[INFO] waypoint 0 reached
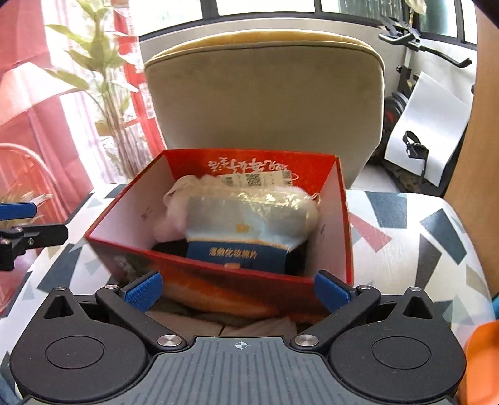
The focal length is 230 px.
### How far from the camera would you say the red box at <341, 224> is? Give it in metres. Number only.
0.236

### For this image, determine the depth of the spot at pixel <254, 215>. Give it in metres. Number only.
0.319

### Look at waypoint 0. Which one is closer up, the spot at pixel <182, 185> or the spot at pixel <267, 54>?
spot at pixel <267, 54>

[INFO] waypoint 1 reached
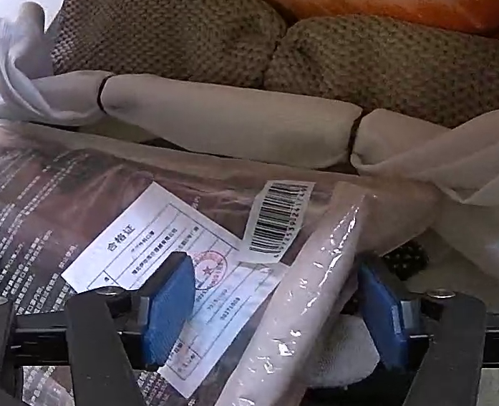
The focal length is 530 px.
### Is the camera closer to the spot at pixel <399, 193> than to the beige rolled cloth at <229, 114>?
yes

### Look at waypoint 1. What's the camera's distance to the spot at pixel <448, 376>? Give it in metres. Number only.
0.069

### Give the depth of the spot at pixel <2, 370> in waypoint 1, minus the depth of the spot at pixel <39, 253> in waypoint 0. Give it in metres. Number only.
-0.356

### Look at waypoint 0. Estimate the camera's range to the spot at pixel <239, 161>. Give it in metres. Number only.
0.381

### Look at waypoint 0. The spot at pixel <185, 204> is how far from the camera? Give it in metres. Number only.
0.343

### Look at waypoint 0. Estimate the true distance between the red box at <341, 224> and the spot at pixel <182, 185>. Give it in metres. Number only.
0.248

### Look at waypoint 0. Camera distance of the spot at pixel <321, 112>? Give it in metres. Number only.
0.336

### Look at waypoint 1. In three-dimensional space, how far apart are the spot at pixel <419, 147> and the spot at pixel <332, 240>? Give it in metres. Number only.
0.059

